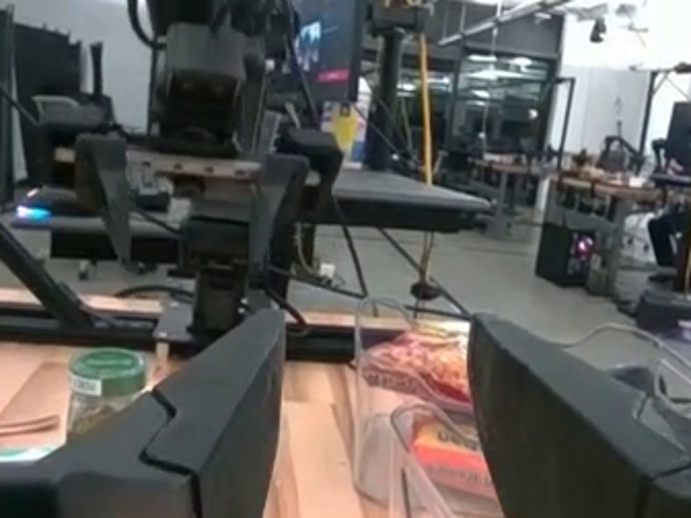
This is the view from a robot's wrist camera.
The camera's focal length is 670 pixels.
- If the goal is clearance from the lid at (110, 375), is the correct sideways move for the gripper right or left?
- Right
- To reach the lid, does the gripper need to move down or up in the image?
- Down
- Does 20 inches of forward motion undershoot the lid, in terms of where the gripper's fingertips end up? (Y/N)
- N
